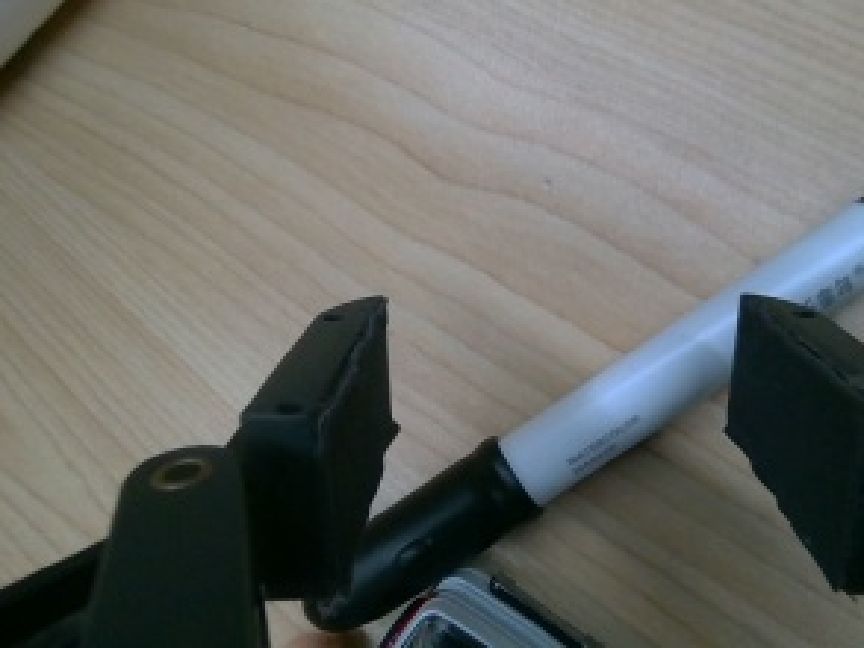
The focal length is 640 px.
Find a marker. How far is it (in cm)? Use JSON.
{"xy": [490, 493], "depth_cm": 11.5}
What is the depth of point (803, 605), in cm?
11.6
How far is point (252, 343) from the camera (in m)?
0.144
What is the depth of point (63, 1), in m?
0.177
